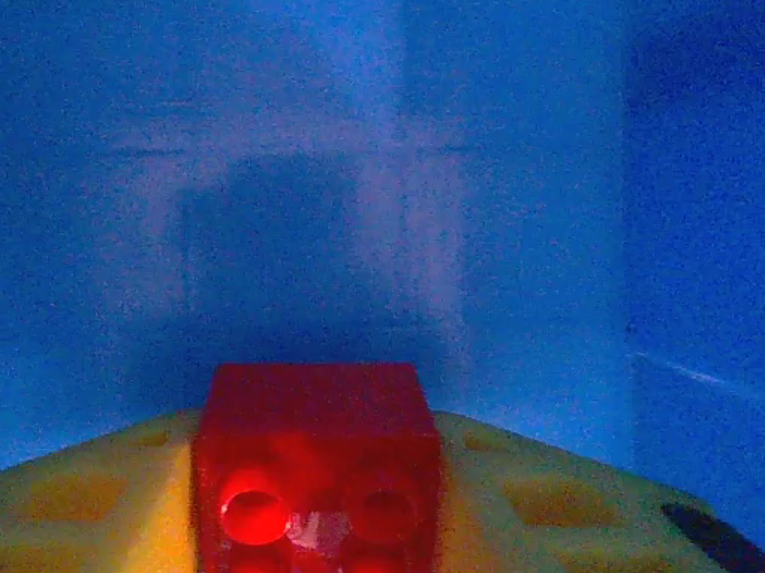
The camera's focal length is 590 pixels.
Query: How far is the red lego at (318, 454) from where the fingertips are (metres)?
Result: 0.020 meters.
